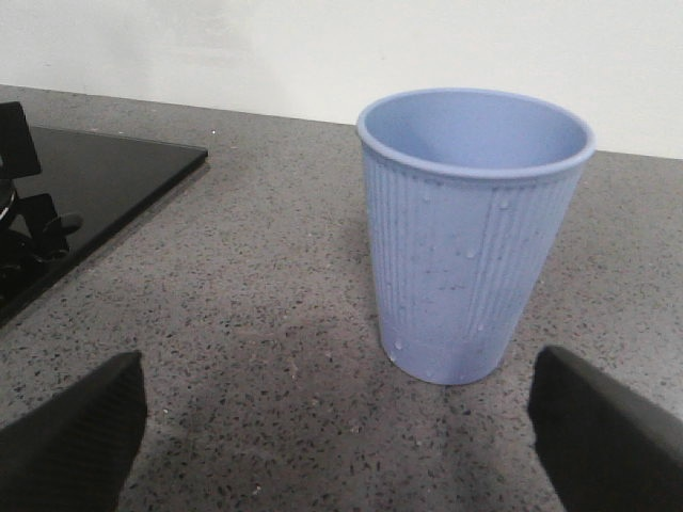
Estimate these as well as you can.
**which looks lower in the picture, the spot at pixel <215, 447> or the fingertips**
the spot at pixel <215, 447>

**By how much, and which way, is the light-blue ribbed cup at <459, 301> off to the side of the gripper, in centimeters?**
right: 3.9 centimeters

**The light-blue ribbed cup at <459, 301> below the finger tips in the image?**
no

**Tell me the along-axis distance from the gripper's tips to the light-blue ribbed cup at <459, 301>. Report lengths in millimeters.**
62 millimeters

